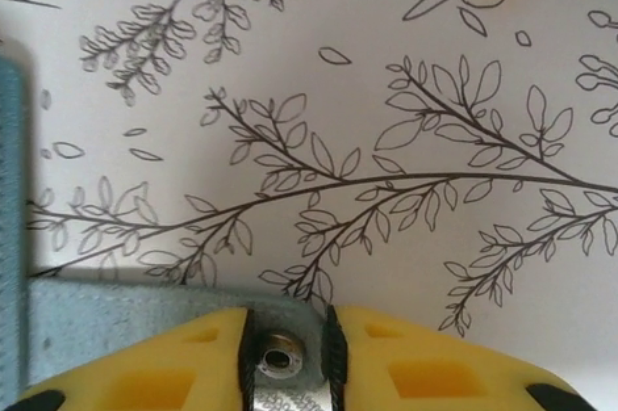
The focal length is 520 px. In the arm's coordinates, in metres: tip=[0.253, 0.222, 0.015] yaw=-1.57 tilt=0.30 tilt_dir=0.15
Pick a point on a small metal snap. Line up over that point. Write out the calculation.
Small metal snap: pixel (278, 348)
Where the gripper would land: (293, 320)
Offset right in the image ≈ -0.003 m
Offset up in the image ≈ -0.005 m
Image right, in the arm's axes = (cos(yaw), sin(yaw)) = (cos(-1.57), sin(-1.57)) = (0.001, -1.000)
Image up, in the arm's axes = (-sin(yaw), cos(yaw)) = (1.000, 0.001)
Move = offset right × image right + offset up × image up = -0.003 × (0.001, -1.000) + (-0.005) × (1.000, 0.001) = (-0.005, 0.003) m
New position = tip + move = (0.253, 0.222) + (-0.005, 0.003) = (0.248, 0.225) m
Distance to move = √((-0.005)² + 0.003²) = 0.006 m
Lined up already (within 0.02 m)? 0.006 < 0.02, so yes
